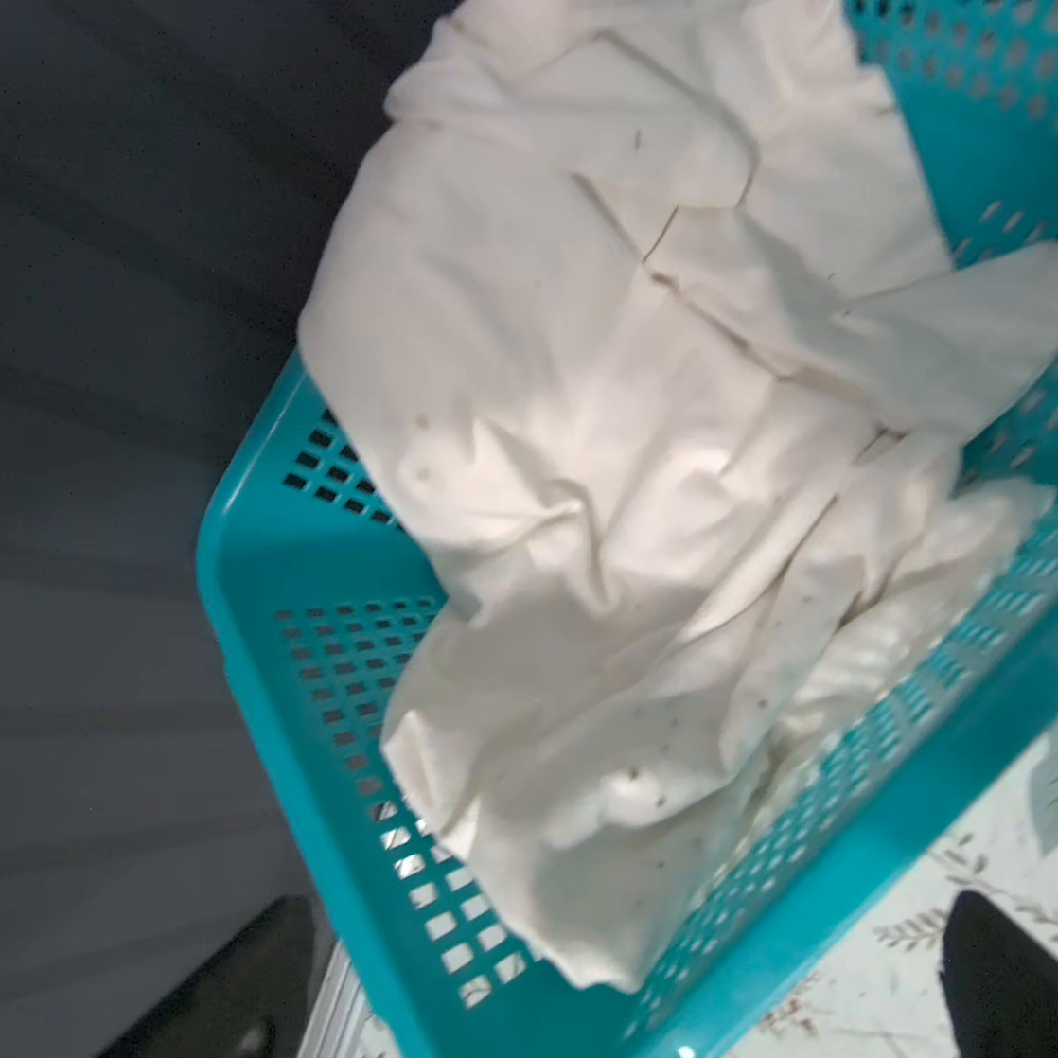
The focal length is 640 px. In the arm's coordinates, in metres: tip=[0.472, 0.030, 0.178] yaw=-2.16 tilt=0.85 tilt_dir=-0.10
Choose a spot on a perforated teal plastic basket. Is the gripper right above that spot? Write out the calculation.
Perforated teal plastic basket: pixel (984, 767)
Going straight down, the gripper lands at: (764, 858)
Gap right in the image ~ 0.051 m
Gap up in the image ~ 0.022 m
Image right, in the arm's axes = (cos(yaw), sin(yaw)) = (cos(-2.16), sin(-2.16)) = (-0.556, -0.831)
Image up, in the arm's axes = (-sin(yaw), cos(yaw)) = (0.831, -0.556)
Move = gap right * image right + gap up * image up = 0.051 * (-0.556, -0.831) + 0.022 * (0.831, -0.556) = (-0.010, -0.055) m
New position = tip + move = (0.472, 0.030) + (-0.010, -0.055) = (0.462, -0.025) m
Distance to move = sqrt((-0.010)**2 + (-0.055)**2) = 0.056 m
Lined up (within 0.02 m)? 0.056 >= 0.02, so no
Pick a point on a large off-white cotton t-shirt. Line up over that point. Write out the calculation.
Large off-white cotton t-shirt: pixel (650, 493)
Going straight down, the gripper lands at: (764, 858)
Gap right in the image ~ -0.053 m
Gap up in the image ~ 0.119 m
Image right, in the arm's axes = (cos(yaw), sin(yaw)) = (cos(-2.16), sin(-2.16)) = (-0.556, -0.831)
Image up, in the arm's axes = (-sin(yaw), cos(yaw)) = (0.831, -0.556)
Move = gap right * image right + gap up * image up = -0.053 * (-0.556, -0.831) + 0.119 * (0.831, -0.556) = (0.128, -0.022) m
New position = tip + move = (0.472, 0.030) + (0.128, -0.022) = (0.600, 0.008) m
Distance to move = sqrt(0.128**2 + (-0.022)**2) = 0.130 m
Already lined up (within 0.02 m)? 0.130 >= 0.02, so no
